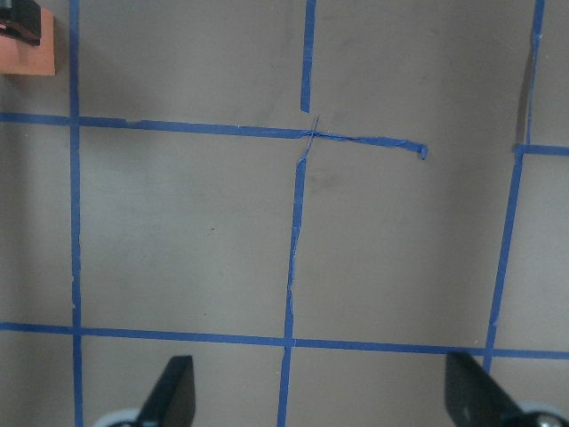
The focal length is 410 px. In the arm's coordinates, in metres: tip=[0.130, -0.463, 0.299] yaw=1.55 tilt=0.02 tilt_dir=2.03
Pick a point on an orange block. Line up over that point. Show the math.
Orange block: pixel (20, 58)
Going straight down, the gripper lands at: (294, 241)
Offset right in the image ≈ -0.249 m
Offset up in the image ≈ 0.187 m
Image right, in the arm's axes = (cos(yaw), sin(yaw)) = (cos(1.55), sin(1.55)) = (0.021, 1.000)
Image up, in the arm's axes = (-sin(yaw), cos(yaw)) = (-1.000, 0.021)
Move = offset right * image right + offset up * image up = -0.249 * (0.021, 1.000) + 0.187 * (-1.000, 0.021) = (-0.192, -0.245) m
Goal = tip + move = (0.130, -0.463) + (-0.192, -0.245) = (-0.062, -0.708) m
Length of the move = sqrt((-0.192)^2 + (-0.245)^2) = 0.311 m
Lined up to begin with (within 0.02 m)? 0.311 >= 0.02, so no
